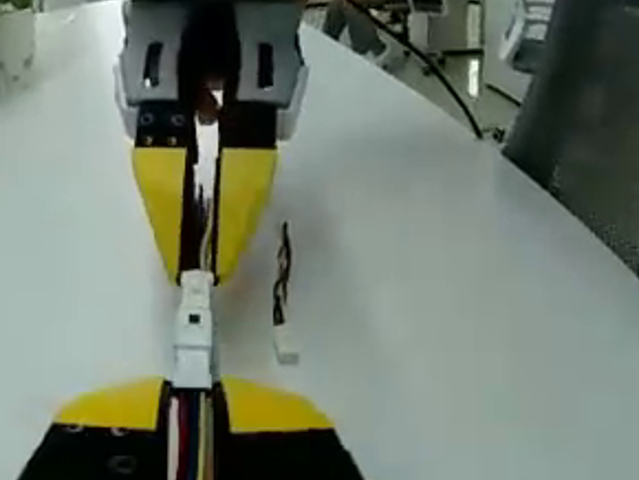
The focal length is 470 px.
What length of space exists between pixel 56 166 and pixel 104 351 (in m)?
0.21

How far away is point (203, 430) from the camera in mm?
115

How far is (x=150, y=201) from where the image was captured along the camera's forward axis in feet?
0.50

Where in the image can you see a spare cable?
(278, 291)

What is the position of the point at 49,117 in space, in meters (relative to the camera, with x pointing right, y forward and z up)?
(-0.284, 0.422, 0.126)

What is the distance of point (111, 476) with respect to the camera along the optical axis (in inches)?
2.63

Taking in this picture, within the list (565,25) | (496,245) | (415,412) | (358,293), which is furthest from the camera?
(565,25)

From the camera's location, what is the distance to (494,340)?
0.20m

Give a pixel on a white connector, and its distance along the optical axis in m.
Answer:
(192,357), 0.127 m

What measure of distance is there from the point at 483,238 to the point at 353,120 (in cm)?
18.6

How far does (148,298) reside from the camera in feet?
0.71

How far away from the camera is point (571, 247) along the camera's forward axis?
9.79 inches

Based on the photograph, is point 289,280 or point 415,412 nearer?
point 415,412

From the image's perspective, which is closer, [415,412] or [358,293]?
[415,412]

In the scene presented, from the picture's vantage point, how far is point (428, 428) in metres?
0.16

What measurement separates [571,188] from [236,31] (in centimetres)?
25.0

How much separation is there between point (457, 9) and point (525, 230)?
3.91 meters

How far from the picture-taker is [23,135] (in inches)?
15.15

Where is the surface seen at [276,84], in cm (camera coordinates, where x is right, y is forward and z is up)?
(-1.6, 17.8, 6.1)
